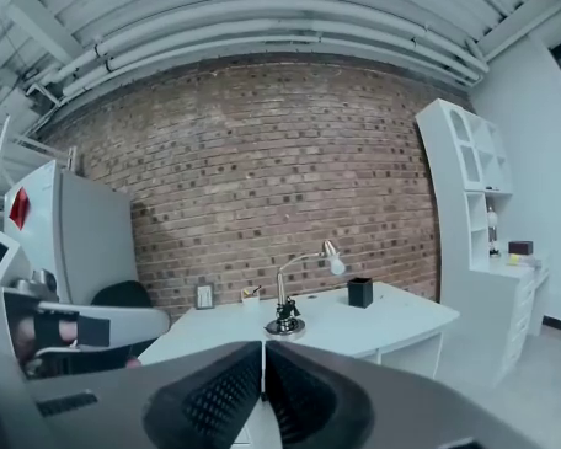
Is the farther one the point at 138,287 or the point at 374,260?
the point at 374,260

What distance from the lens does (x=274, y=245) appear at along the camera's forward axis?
1.076 m

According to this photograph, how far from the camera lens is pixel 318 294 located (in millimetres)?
1019

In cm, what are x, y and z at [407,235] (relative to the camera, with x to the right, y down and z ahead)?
(89.6, 5.6, 119.5)

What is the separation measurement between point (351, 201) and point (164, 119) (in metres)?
1.351

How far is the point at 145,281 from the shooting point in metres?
0.958

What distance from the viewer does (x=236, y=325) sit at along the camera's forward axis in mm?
718

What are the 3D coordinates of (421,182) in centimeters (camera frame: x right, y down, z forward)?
(105.8, -33.7, 124.9)

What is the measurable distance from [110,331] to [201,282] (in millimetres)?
1029

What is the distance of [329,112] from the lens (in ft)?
3.941

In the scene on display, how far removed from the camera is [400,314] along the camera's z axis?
0.636 meters

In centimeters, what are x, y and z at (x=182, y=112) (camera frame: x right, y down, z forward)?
(-63.7, -78.0, 108.6)

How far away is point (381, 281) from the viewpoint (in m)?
1.142

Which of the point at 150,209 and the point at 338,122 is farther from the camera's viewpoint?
the point at 338,122

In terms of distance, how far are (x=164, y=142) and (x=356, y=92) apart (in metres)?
1.404

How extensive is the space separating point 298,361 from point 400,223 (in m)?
1.391

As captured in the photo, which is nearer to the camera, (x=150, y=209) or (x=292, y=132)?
(x=150, y=209)

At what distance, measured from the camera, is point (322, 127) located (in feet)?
3.883

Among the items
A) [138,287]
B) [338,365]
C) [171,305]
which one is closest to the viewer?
[338,365]

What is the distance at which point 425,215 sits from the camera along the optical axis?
1.230m

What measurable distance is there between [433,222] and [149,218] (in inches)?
78.55

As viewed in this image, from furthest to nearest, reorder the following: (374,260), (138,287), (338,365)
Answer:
1. (374,260)
2. (138,287)
3. (338,365)

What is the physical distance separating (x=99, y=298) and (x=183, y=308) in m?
0.522
